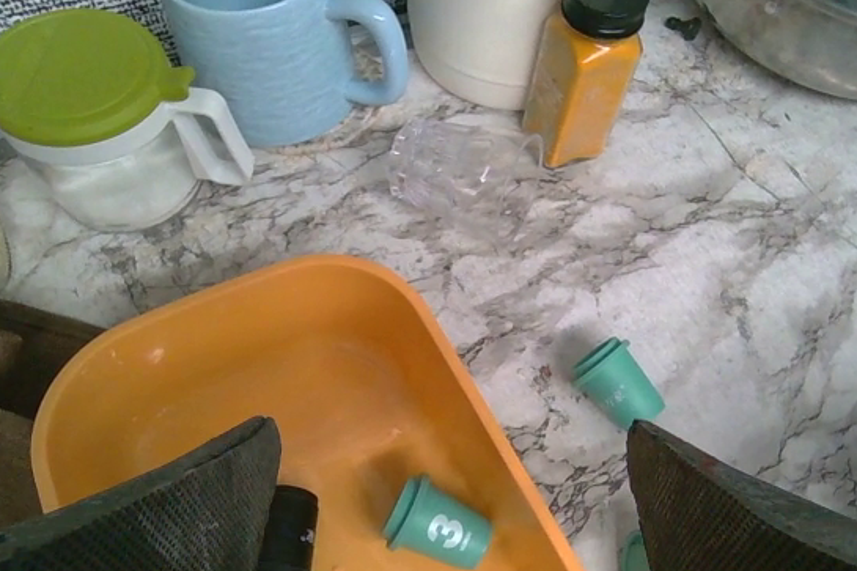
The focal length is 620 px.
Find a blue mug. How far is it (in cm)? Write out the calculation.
Position in the image: (263, 41)
Endpoints: (183, 62), (406, 62)
Size in the image = 406 − 183 = 223 px
Physical size ≈ 12.1 cm
Depth = focal length × physical size / size in the image = 620 × 12.1 / 223 = 33.6 cm
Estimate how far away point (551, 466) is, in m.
0.311
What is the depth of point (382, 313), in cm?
29.1
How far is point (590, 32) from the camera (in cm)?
31.0
